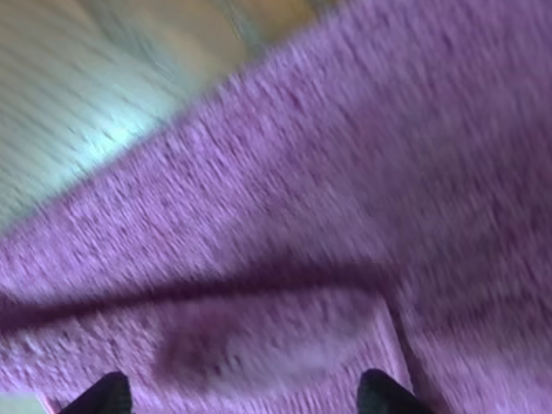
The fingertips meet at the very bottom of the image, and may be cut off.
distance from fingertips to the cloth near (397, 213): 6.0 centimetres
